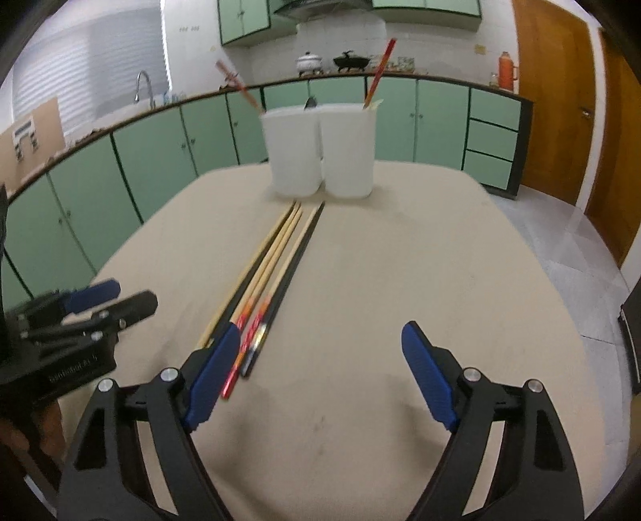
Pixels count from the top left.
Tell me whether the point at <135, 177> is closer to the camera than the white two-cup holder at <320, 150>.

no

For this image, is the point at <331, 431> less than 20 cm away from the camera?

yes

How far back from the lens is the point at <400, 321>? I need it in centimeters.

17.0 cm

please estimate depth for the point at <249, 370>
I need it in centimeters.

14.5 cm

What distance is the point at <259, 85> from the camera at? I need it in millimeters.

1696 mm

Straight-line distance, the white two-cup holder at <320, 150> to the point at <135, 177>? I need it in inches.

54.3 in

